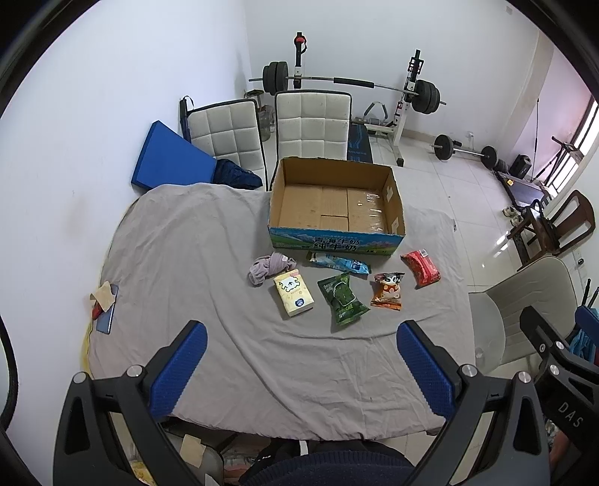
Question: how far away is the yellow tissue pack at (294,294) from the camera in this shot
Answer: 507 millimetres

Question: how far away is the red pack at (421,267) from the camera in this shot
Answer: 547 millimetres

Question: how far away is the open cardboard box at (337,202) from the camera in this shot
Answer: 675 millimetres

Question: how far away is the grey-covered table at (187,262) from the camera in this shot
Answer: 568 millimetres

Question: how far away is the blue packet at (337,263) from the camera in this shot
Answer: 569 millimetres

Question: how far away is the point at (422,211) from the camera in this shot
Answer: 670 millimetres

